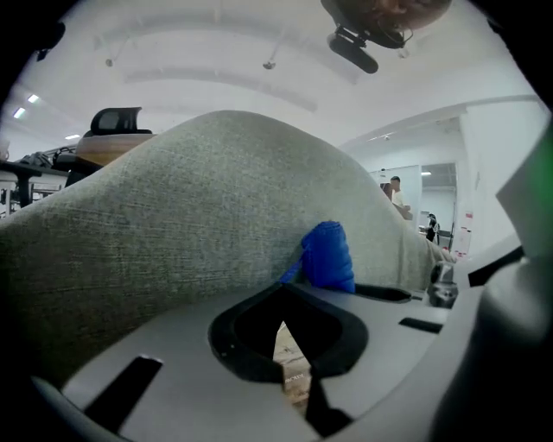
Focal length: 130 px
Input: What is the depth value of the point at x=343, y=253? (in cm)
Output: 12.5cm
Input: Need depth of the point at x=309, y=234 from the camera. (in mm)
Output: 136mm
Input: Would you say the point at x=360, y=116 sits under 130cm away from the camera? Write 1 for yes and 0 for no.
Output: 0
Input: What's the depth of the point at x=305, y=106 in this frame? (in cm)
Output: 283.9cm
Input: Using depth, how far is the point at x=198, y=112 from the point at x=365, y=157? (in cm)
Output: 542.8cm
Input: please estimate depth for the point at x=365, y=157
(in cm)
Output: 334.7cm
